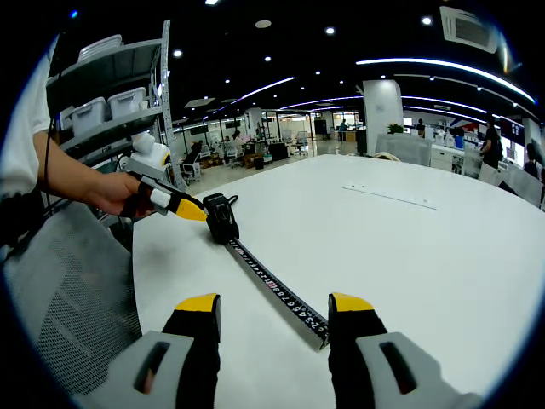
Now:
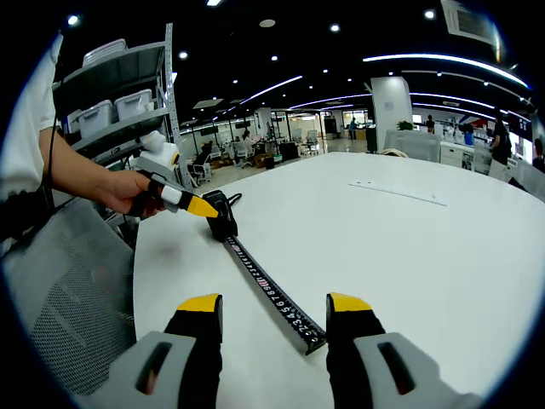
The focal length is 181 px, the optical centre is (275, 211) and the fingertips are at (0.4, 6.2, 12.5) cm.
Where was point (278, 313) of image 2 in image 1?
[289, 312]
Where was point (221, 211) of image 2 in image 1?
[224, 214]
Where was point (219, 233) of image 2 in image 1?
[220, 236]
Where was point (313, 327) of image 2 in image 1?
[324, 324]
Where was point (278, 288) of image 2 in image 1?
[287, 289]
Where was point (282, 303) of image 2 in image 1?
[292, 303]
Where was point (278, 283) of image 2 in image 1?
[286, 284]
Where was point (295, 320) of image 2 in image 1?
[307, 318]
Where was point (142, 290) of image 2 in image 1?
[143, 291]
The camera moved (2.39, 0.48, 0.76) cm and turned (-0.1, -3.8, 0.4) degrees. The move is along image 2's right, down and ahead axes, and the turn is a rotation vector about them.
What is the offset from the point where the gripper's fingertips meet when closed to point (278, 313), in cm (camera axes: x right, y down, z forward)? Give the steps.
Match in image 1: (289, 312)
Lens distortion: large, but it has little effect on this depth
With the camera's turn undone = (289, 312) rotated by (0.1, 3.8, -0.4) degrees = (302, 312)
Shift in x = 302 - 278 = 24 px
Pixels from centre = 302 - 275 = 27 px
Depth = (focal length * move right - pixels from centre * move ahead) / shift = (181 * 2.39 - 27 * 0.76) / 24 = (432.59 - 20.52) / 24 = 412.07 / 24 = 17.2 cm
Right of the camera ≈ 0.3 cm
Down from the camera ≈ 10.9 cm
From the fingertips = (right, down, depth) - fingertips = (0.3, 10.9, 17.2) - (0.4, 6.2, 12.5) = (-0.1, 4.7, 4.7) cm
Would the fingertips close on that exact spot? no
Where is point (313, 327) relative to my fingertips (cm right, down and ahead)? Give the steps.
Match in image 1: (324, 324)
Lens distortion: too large to triangulate
Estimated depth ≈ 13.3 cm
Right of the camera ≈ 3.4 cm
Down from the camera ≈ 10.3 cm
From the fingertips = (right, down, depth) - fingertips = (3.4, 10.3, 13.3) - (0.4, 6.2, 12.5) = (3.0, 4.1, 0.8) cm
Would the fingertips close on that exact spot? no
